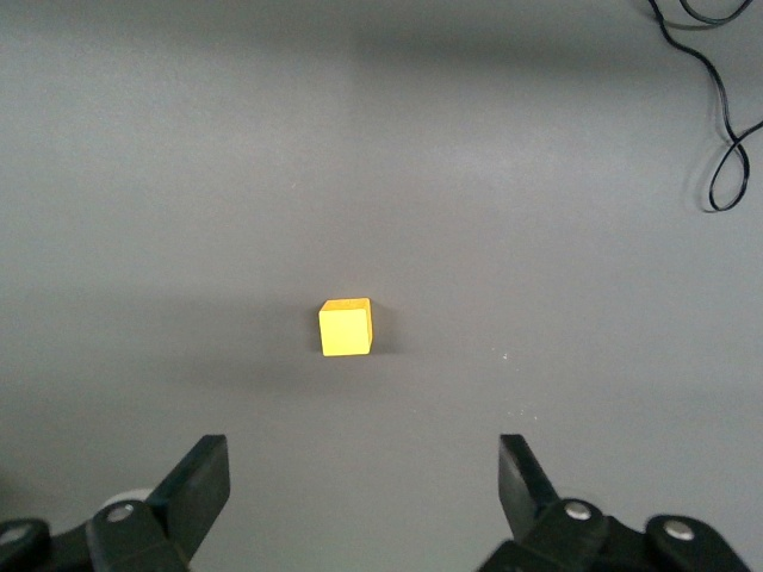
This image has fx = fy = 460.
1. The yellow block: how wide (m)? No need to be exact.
~0.06 m.
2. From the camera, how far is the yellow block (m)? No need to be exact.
~0.49 m.
